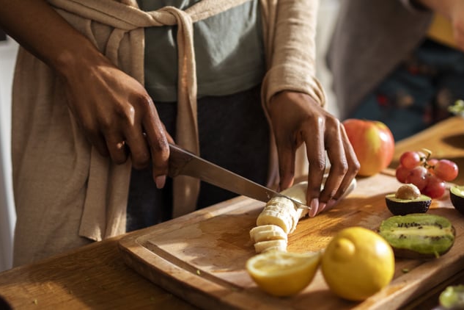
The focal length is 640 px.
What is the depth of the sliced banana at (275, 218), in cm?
101.8
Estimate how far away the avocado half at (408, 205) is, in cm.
107.4
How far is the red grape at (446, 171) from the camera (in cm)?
127.8
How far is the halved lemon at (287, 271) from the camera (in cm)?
81.2
